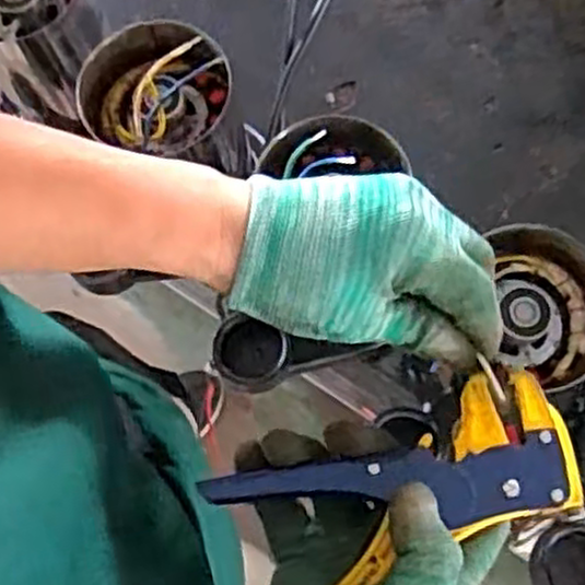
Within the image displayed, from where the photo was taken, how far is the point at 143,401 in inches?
18.71

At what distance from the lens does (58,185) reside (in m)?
0.355

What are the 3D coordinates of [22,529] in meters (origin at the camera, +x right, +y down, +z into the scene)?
(-0.092, 0.080, 0.296)

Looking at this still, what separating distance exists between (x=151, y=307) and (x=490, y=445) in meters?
1.049

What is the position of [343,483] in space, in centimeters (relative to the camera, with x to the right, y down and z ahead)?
(2.4, 8.5, 37.8)

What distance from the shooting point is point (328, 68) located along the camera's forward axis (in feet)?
2.231

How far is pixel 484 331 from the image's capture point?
1.255ft

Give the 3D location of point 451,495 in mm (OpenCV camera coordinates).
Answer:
(71, 89, 371)

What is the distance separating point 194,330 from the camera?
138.0 centimetres

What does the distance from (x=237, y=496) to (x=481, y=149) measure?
0.383 metres

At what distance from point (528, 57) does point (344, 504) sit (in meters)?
0.435

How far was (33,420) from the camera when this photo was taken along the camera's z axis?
0.356m

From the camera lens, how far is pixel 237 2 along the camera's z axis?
69.8 cm

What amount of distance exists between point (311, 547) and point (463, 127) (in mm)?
385

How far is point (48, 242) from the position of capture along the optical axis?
0.362 metres

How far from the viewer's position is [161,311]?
4.519 feet
